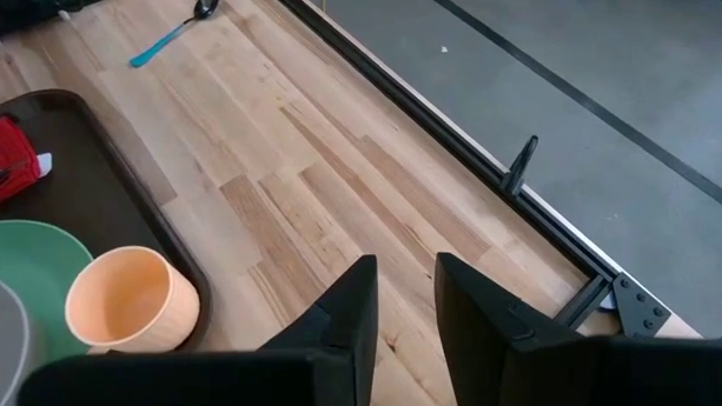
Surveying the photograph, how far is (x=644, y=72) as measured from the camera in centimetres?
189.3

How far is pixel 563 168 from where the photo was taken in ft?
5.193

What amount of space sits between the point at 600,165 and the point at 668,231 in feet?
1.165

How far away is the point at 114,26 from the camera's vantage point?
2.094 feet

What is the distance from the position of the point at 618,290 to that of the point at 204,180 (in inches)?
20.01

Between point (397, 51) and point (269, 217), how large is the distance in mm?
1683

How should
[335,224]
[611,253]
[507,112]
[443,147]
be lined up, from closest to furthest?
[335,224]
[443,147]
[611,253]
[507,112]

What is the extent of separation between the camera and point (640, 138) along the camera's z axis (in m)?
1.677

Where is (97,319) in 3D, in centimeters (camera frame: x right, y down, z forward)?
(-24.0, 10.6, 34.7)

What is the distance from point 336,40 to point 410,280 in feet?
1.345

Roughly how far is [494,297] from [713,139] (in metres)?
2.262

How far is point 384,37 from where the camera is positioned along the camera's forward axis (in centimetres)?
197.9

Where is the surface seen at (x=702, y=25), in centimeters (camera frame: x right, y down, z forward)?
(191.3, -99.7, 209.4)

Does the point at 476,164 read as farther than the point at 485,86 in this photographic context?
No

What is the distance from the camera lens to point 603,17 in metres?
2.112

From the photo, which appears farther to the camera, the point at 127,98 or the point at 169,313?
the point at 127,98

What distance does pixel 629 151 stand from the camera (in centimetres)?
163.7

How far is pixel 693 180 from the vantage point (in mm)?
1567

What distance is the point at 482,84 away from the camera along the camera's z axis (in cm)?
182.0

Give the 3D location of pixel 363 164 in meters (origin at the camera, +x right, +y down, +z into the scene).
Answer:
(0.003, -0.052, 0.513)

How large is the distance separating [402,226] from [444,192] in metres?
0.076

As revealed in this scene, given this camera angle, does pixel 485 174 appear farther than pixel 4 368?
Yes

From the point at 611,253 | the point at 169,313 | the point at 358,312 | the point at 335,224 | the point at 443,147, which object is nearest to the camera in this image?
the point at 358,312
